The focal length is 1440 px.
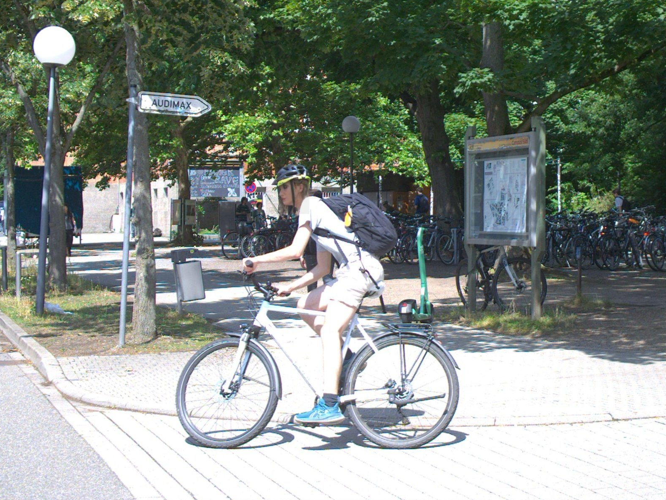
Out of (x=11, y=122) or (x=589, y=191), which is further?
(x=589, y=191)

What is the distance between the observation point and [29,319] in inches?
747

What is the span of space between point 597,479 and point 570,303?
11.0 metres

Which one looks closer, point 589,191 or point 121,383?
point 121,383

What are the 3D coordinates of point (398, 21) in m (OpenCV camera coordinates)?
(1.06, -3.66, 23.17)

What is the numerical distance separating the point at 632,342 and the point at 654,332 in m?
0.55

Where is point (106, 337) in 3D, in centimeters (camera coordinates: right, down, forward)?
(-254, 97, 1617)

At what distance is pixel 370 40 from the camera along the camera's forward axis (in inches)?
927

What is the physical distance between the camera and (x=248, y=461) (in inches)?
345

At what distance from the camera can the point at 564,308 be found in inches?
720

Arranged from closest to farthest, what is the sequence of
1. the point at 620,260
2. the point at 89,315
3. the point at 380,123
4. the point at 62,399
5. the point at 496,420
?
the point at 496,420 < the point at 62,399 < the point at 89,315 < the point at 620,260 < the point at 380,123

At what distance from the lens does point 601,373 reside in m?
12.1

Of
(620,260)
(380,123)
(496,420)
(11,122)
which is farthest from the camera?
(380,123)

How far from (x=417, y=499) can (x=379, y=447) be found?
4.99ft

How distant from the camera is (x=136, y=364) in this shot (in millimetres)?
13740

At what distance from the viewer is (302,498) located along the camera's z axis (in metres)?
7.58

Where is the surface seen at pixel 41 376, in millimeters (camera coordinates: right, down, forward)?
(-2748, 1186, 13631)

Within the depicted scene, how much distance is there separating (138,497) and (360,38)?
1637 centimetres

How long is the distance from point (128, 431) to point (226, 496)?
2333 mm

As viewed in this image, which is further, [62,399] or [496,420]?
[62,399]

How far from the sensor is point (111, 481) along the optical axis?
8300 millimetres

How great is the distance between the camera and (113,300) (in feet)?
72.1

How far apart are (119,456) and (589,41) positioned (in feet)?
46.2
